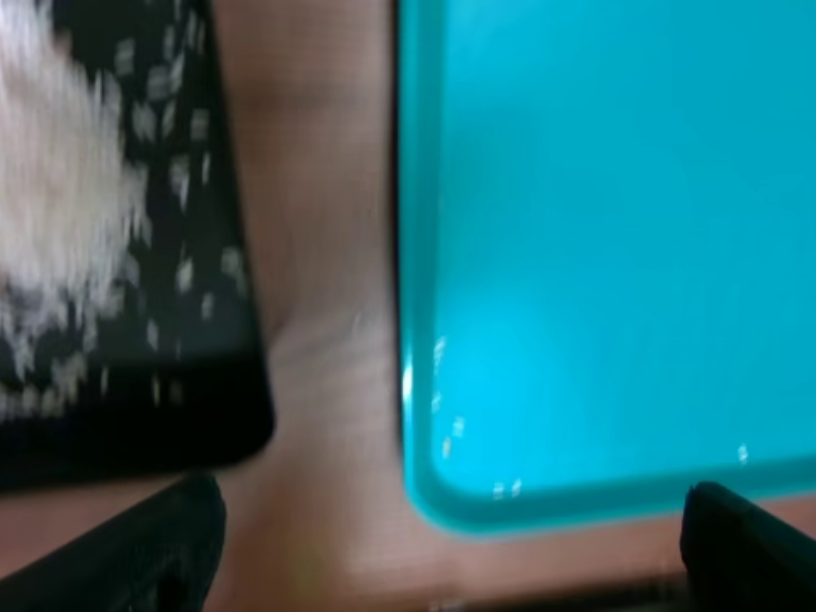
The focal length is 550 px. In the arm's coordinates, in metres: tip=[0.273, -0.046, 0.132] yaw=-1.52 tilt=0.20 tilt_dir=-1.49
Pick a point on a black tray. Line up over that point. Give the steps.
Black tray: pixel (123, 434)
Where the gripper would land: (385, 239)
Gap right in the picture ≈ -0.111 m
Gap up in the picture ≈ -0.073 m
Picture right, in the arm's axes = (cos(yaw), sin(yaw)) = (cos(-1.52), sin(-1.52)) = (0.051, -0.999)
Picture up, in the arm's axes = (-sin(yaw), cos(yaw)) = (0.999, 0.051)
Move = gap right * picture right + gap up * picture up = -0.111 * (0.051, -0.999) + (-0.073) * (0.999, 0.051) = (-0.079, 0.107) m
Goal = tip + move = (0.273, -0.046) + (-0.079, 0.107) = (0.194, 0.061) m
Distance to move = sqrt((-0.079)^2 + 0.107^2) = 0.133 m
Lined up before the move (within 0.02 m)? 0.133 >= 0.02, so no
